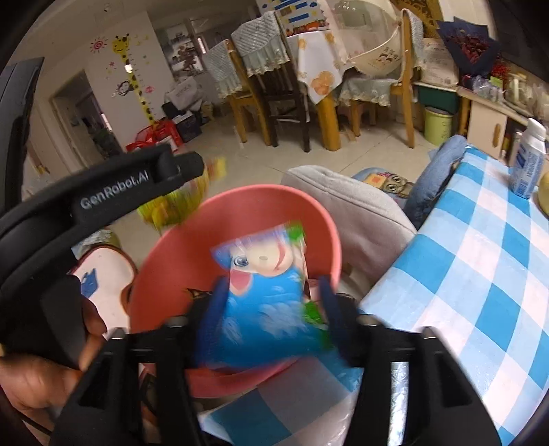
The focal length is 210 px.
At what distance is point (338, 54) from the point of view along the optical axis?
2.526 feet

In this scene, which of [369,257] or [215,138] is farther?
[215,138]

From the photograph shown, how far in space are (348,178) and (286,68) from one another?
1.03 meters

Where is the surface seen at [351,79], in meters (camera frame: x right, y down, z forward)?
(0.465, -0.913, 1.012)

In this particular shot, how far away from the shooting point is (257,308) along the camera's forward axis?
104 millimetres

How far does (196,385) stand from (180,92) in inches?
124.97

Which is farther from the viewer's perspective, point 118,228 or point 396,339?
point 118,228

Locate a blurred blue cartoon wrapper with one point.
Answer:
(268, 298)

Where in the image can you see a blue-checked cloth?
[480, 274]

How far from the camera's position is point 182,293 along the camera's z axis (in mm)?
247

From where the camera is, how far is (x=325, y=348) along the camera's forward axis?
89mm

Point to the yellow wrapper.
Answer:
[178, 206]

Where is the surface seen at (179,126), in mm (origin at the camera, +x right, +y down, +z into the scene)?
(-1290, -1354, 2393)

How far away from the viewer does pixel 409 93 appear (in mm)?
854

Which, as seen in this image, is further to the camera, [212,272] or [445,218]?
[212,272]

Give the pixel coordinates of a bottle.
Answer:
[527,161]

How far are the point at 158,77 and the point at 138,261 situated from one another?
268.5 cm

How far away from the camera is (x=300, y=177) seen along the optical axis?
321 millimetres

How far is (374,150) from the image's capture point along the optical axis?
1.17 metres

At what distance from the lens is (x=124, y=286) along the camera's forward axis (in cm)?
43.9

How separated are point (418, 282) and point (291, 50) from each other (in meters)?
1.18
